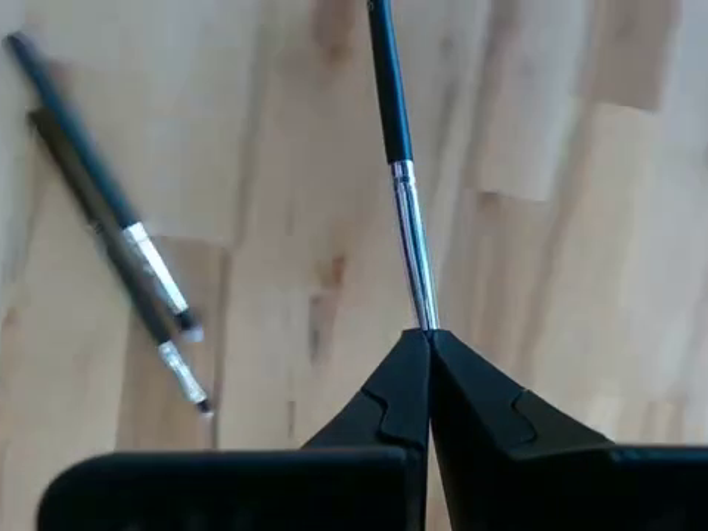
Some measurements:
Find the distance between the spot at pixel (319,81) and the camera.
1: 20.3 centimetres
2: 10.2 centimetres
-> 1
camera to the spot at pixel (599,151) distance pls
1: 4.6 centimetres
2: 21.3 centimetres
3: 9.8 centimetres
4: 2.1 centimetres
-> 2
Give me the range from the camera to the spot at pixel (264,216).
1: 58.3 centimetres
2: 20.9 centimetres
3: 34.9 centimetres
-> 2
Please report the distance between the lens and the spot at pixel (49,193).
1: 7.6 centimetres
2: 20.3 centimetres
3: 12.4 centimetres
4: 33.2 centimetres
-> 2
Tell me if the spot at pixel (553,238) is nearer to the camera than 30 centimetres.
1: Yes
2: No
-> 1
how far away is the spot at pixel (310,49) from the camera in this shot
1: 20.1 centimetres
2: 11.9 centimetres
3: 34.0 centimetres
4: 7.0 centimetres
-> 1
